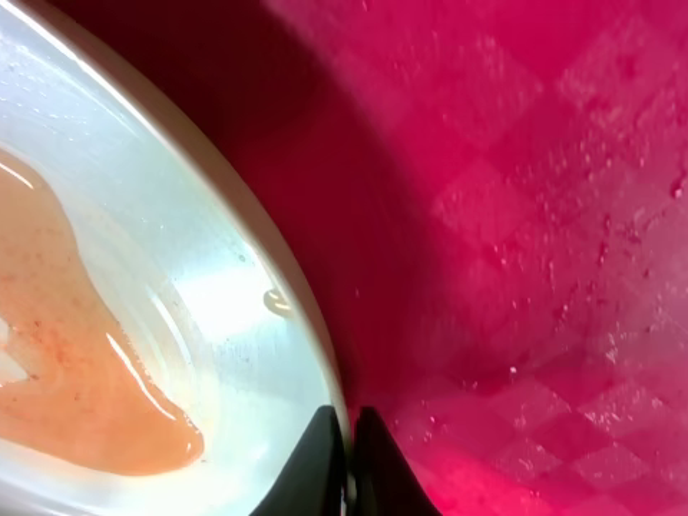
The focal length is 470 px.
> Tell me the distance between the surface at <321, 261> and the surface at <624, 452>. Reply in plain English.
The real-world distance between the surface at <321, 261> and the surface at <624, 452> is approximately 0.074 m.
> Looking from the camera, how much further away is the surface at <624, 452> than the surface at <241, 32>? Reply in plain English.
The front-to-back separation from the surface at <241, 32> back to the surface at <624, 452> is 0.026 m.
> closest to cam between the surface at <429, 75> and the surface at <387, 340>? Reply in plain English.
Comparing how far the surface at <429, 75> and the surface at <387, 340> are from the camera, the nearer is the surface at <429, 75>.
> What's the distance to the surface at <639, 290> from the camera position? Reply in plain English.
From where the picture was taken, the surface at <639, 290> is about 0.076 m away.
> how far away is the surface at <518, 306> from the camera in this shot
Reply in plain English.
From where the picture was taken, the surface at <518, 306> is about 0.082 m away.
> Taking depth into account, what's the distance between the surface at <387, 340> and the surface at <241, 32>? Reply in plain English.
The surface at <241, 32> lies at a distance from the surface at <387, 340> of about 0.060 m.
> Can you tell how far the surface at <321, 261> is from the camera? Reply in plain English.
Judging by eye, the surface at <321, 261> is 0.086 m from the camera.
